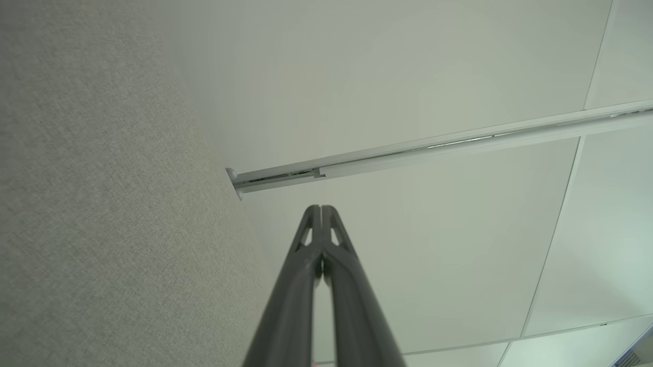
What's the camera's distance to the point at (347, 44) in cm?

59 centimeters

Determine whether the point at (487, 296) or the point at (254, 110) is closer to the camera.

the point at (254, 110)

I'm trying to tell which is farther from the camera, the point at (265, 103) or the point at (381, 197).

the point at (381, 197)

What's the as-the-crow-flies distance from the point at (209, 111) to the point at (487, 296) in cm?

127 centimeters

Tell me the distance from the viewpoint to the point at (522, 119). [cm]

69 centimeters

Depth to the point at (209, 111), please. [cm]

66 centimeters

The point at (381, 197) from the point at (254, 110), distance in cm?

45 centimeters

